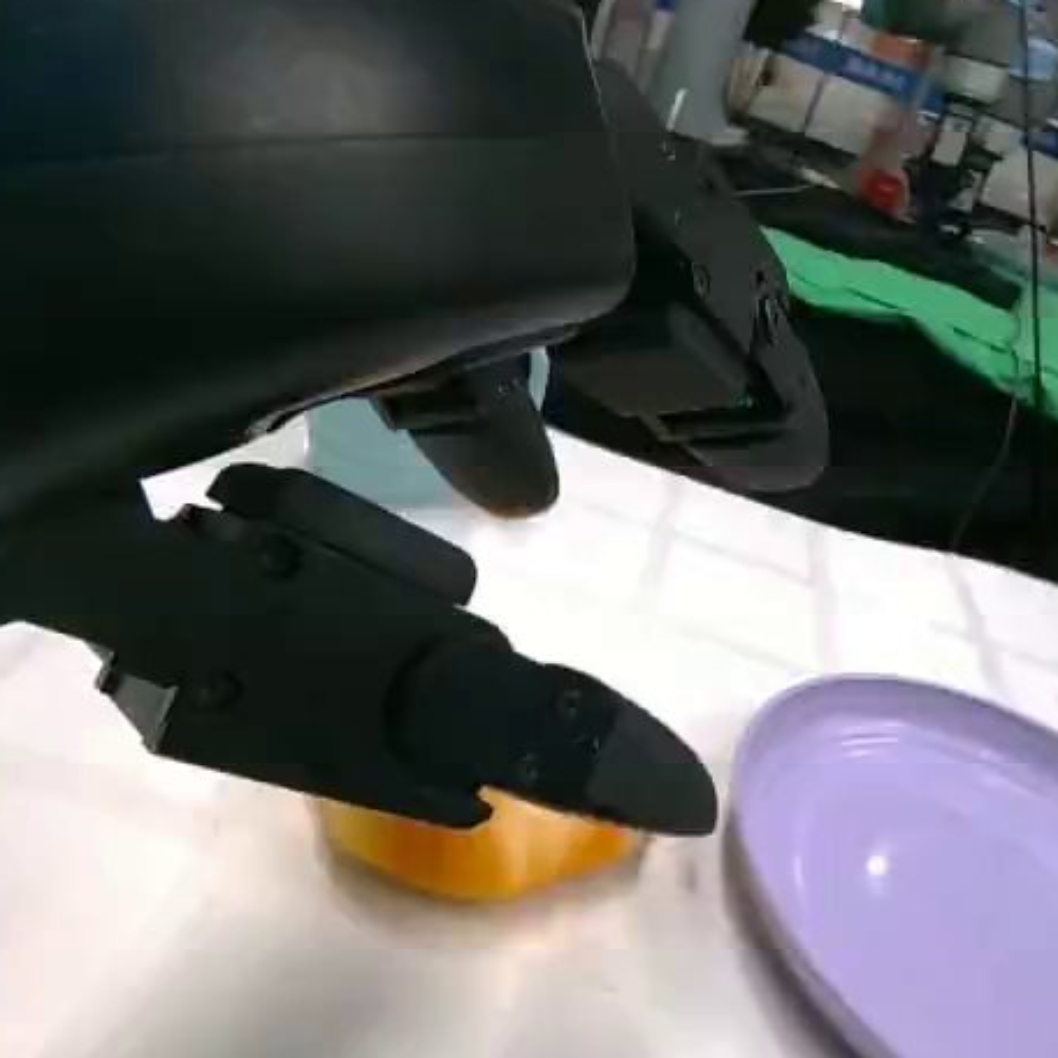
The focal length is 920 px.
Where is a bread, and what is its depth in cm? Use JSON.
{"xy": [476, 850], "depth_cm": 23.7}
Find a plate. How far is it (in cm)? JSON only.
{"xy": [1010, 910], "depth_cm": 30.8}
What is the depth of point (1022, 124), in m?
1.151
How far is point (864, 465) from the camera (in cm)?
79.4
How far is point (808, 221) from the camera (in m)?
1.037
